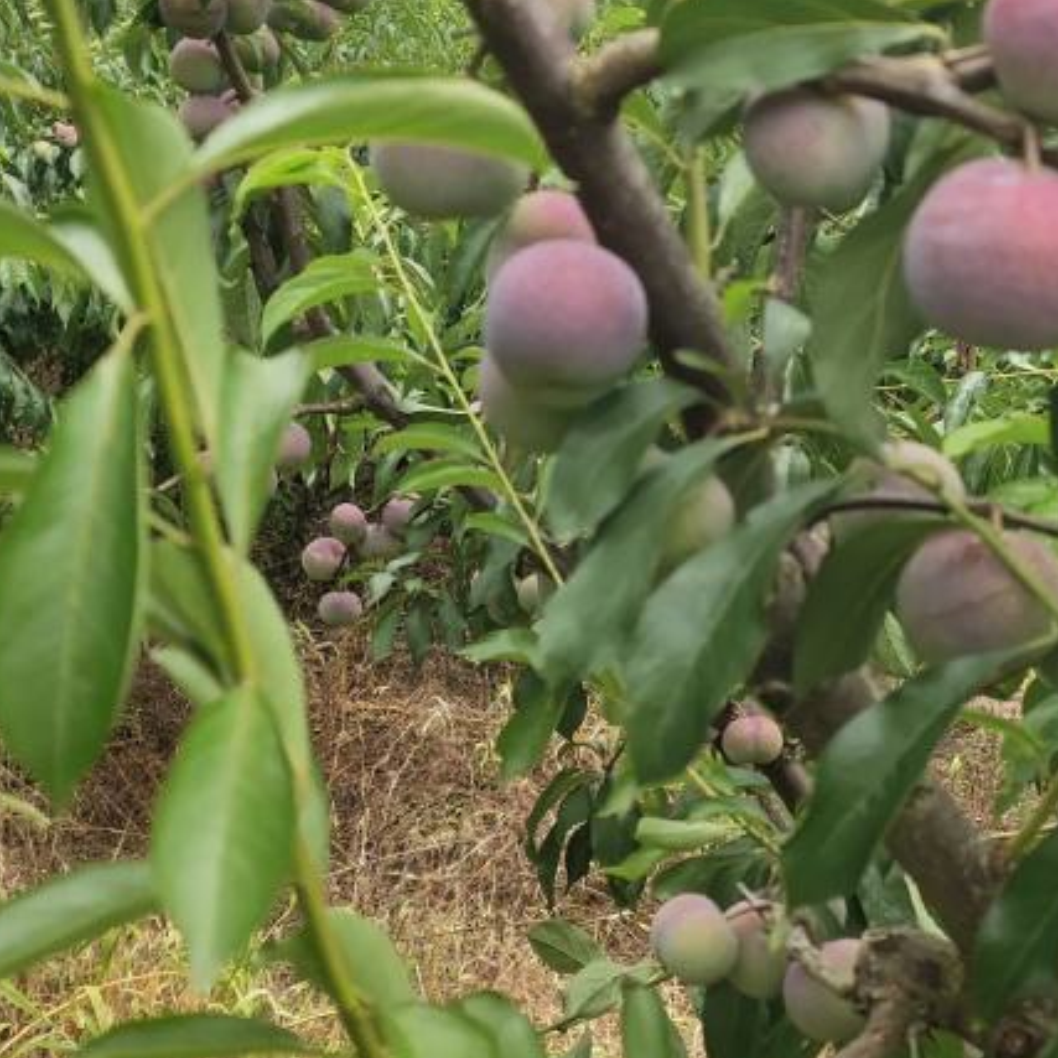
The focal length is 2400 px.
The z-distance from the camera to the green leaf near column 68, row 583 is 440 millimeters.
